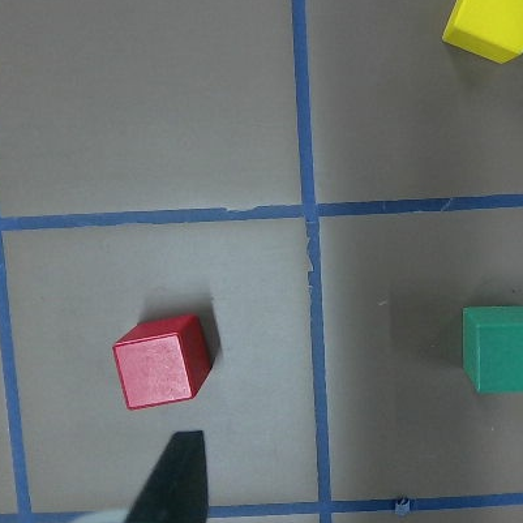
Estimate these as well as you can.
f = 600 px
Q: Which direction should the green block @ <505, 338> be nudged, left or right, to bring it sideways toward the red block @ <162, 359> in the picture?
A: left
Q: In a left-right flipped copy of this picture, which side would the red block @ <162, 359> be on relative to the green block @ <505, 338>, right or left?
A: right
